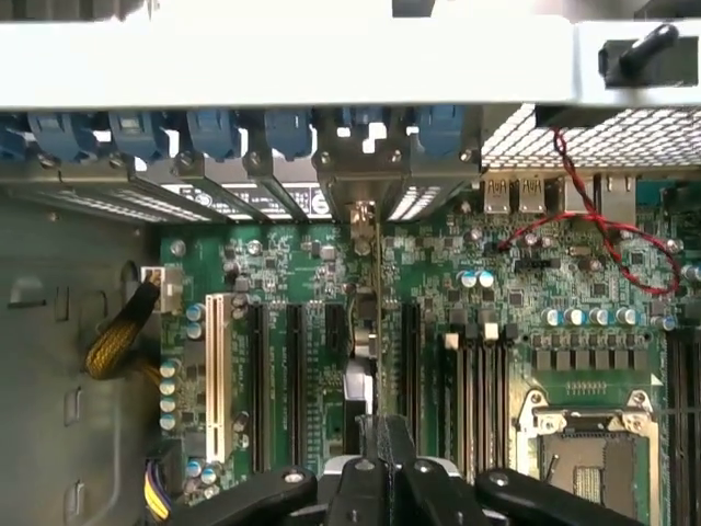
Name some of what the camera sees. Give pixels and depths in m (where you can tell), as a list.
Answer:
- red wire [598, 223]
- motherboard [493, 274]: 0.234 m

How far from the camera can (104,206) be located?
17.0 cm

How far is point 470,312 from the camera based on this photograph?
0.768 ft

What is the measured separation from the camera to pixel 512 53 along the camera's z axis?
0.08 m

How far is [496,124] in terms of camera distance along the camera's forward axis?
137 millimetres

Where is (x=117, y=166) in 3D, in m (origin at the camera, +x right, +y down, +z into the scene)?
(-0.068, -0.030, 0.126)

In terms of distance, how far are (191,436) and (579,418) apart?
0.686 feet

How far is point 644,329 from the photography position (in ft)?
0.76

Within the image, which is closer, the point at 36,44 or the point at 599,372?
the point at 36,44

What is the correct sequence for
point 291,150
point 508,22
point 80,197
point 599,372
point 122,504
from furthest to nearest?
point 599,372 → point 122,504 → point 80,197 → point 291,150 → point 508,22

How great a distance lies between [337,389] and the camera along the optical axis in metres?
0.23

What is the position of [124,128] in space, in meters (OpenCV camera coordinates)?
(-0.059, -0.037, 0.113)

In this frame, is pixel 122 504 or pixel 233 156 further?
pixel 122 504

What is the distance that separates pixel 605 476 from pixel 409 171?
0.21 m

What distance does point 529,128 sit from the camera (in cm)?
14.7

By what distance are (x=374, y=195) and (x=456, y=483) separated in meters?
0.10

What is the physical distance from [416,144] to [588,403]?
189mm

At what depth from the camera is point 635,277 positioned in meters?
0.23
